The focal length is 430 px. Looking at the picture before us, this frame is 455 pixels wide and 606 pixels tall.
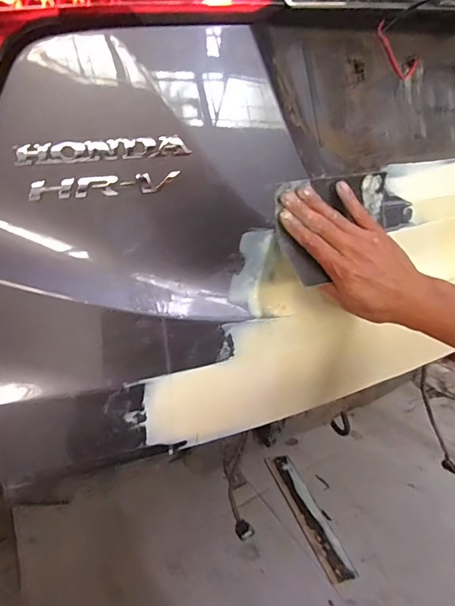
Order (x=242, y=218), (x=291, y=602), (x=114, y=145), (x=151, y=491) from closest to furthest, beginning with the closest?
1. (x=114, y=145)
2. (x=242, y=218)
3. (x=291, y=602)
4. (x=151, y=491)

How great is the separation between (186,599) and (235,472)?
0.36 meters

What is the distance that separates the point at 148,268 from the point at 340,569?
0.92 meters

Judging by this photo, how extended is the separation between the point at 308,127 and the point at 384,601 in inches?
38.55

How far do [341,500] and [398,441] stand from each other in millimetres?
282

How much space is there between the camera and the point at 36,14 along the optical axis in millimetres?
316

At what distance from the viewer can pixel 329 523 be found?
1156mm

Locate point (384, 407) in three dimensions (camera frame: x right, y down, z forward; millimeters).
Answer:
(474, 302, 1518)

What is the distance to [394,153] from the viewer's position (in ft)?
1.74

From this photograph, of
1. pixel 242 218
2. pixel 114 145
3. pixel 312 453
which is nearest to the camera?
pixel 114 145

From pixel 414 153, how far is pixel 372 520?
92.9 cm

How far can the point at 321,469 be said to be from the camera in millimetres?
1296

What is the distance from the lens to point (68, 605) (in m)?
0.93

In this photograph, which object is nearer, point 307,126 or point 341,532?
point 307,126

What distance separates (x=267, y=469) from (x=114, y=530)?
1.404 ft

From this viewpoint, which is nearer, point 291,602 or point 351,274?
point 351,274

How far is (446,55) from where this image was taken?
1.769 ft

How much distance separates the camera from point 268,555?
3.526ft

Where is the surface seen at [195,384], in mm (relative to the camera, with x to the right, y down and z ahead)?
(-39, 79, 480)

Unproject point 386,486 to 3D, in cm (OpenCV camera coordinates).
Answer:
(38.6, 44.1, 125.7)

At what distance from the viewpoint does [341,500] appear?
121.3 centimetres

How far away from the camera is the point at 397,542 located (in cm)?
113.7

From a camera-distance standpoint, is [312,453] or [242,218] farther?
[312,453]
